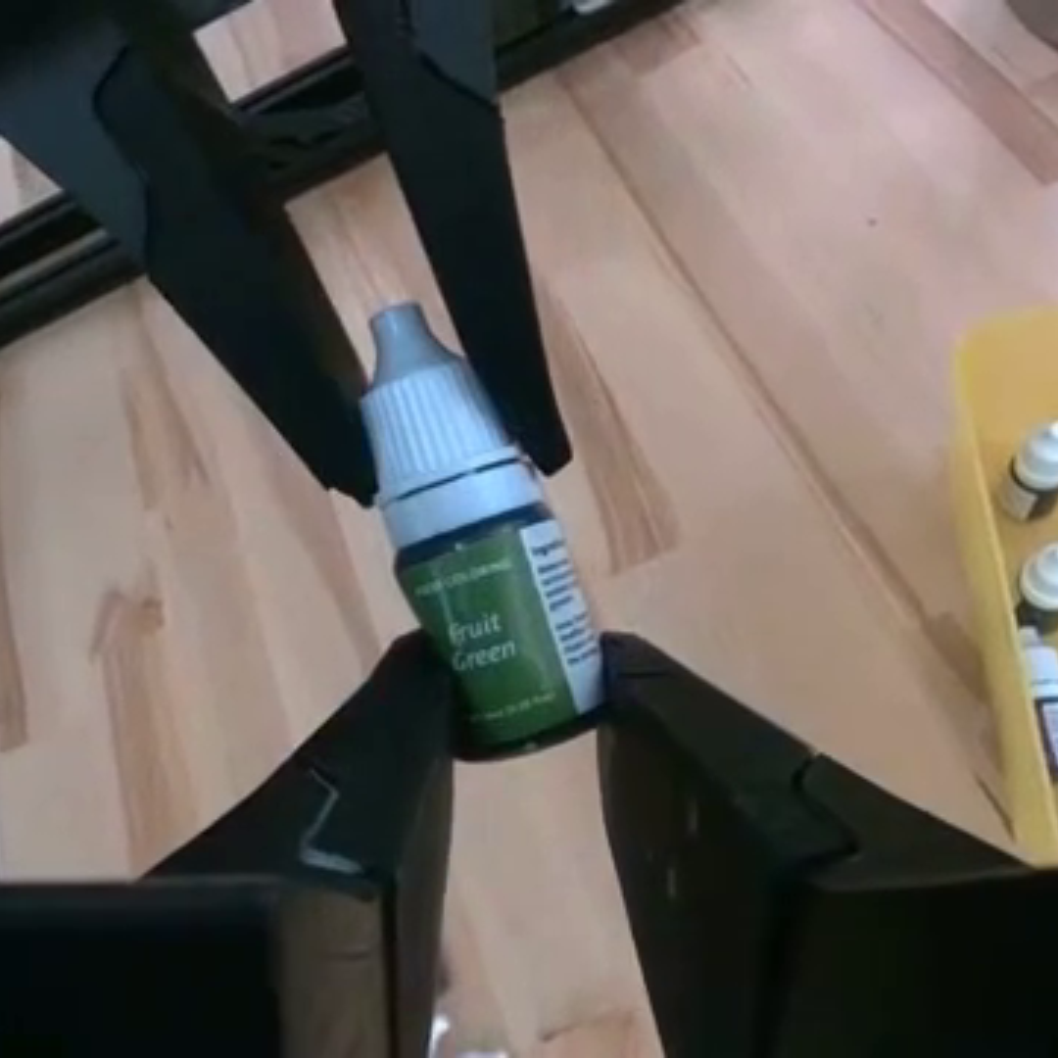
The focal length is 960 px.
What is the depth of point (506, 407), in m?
0.098
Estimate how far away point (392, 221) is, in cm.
49.4
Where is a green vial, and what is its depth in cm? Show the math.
Location: (486, 568)
Edges: (396, 305), (545, 745)
Span in pixels = √((545 - 396)² + (745 - 305)²) = 465 px
Actual span ≈ 4.8 cm
Distance from the camera = focal length × actual span / span in pixels = 960 × 4.8 / 465 = 9.9 cm
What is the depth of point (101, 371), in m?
0.509
